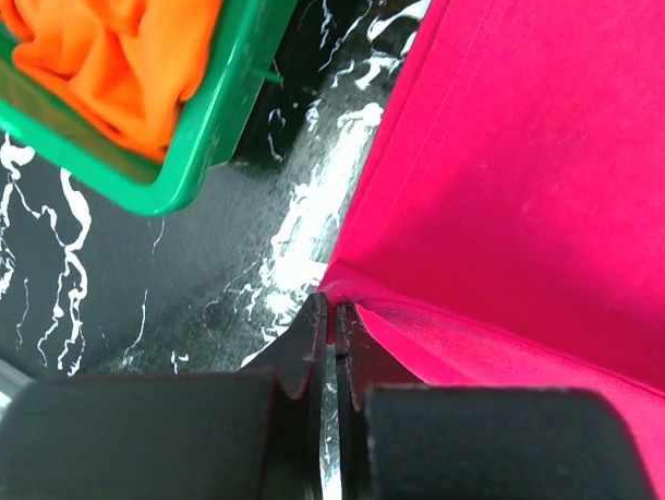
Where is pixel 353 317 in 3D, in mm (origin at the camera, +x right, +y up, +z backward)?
(7, -21, -133)

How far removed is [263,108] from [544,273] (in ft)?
0.491

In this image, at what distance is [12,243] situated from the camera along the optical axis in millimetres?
252

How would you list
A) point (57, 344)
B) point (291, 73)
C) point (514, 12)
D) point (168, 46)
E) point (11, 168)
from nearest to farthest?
point (168, 46) < point (514, 12) < point (291, 73) < point (11, 168) < point (57, 344)

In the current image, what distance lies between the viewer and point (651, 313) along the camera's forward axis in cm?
18.5

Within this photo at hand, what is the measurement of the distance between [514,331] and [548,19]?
134mm

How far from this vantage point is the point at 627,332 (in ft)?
0.620

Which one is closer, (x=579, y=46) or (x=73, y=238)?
(x=579, y=46)

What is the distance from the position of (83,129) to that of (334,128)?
0.331 ft

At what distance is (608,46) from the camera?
0.162m

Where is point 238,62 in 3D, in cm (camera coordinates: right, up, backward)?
(-2.9, 5.8, -13.2)

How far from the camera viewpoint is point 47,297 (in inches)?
10.05

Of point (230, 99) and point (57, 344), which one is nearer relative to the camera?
point (230, 99)

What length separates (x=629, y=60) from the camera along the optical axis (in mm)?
161

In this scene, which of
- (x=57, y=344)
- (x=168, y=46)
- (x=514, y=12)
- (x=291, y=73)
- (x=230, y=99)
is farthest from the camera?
(x=57, y=344)

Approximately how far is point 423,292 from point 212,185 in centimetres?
11.6

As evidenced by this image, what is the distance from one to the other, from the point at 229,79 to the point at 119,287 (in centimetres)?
15.8

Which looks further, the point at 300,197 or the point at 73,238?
the point at 73,238

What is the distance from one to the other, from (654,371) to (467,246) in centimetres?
10.0

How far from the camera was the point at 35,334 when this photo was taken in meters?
0.265

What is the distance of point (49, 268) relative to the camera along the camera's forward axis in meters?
0.249

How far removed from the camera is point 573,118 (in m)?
0.174

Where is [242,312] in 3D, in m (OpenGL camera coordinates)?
(-0.047, -0.033, -0.224)
